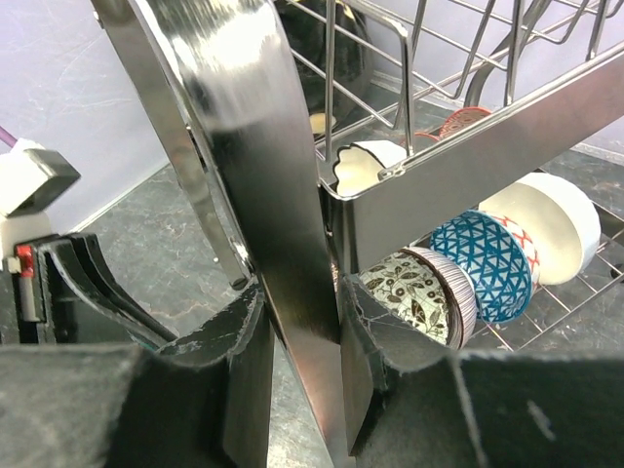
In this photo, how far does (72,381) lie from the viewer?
0.03 metres

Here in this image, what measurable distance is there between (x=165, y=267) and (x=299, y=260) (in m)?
0.49

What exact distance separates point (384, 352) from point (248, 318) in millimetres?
37

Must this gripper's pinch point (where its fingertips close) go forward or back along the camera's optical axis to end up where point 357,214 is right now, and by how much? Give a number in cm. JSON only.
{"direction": "back", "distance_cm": 2.4}

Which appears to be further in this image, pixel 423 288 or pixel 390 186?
pixel 423 288

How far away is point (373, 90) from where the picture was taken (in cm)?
73.8

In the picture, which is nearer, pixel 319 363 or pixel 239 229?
pixel 239 229

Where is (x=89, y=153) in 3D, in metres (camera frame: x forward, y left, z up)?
(0.655, 0.387, 0.142)

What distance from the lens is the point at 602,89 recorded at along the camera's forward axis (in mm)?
157

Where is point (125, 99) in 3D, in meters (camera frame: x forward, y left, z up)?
(0.658, 0.325, 0.236)

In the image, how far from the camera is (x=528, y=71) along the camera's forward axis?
0.57 metres

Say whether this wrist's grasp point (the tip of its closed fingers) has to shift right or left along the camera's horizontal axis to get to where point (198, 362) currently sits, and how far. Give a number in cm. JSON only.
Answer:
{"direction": "left", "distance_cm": 1.7}

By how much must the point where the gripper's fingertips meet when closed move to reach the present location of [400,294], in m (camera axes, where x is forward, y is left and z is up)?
(0.192, -0.081, -0.037)

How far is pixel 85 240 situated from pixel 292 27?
0.45 m

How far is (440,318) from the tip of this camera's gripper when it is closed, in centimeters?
22.0

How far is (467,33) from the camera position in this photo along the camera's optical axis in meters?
0.59

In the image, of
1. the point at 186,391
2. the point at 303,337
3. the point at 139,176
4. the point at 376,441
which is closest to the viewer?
the point at 186,391

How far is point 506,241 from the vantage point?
337 millimetres

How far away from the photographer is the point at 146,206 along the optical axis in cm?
63.2

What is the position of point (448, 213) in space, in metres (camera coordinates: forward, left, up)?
(0.151, -0.054, 0.009)

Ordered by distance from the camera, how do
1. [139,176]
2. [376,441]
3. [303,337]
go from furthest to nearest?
1. [139,176]
2. [303,337]
3. [376,441]

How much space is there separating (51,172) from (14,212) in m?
0.03

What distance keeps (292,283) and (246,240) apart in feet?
0.07

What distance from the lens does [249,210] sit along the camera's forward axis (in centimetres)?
9.0

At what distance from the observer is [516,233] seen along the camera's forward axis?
1.120 ft

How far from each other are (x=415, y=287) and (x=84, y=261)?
0.27 meters

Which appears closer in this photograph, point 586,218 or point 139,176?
point 586,218
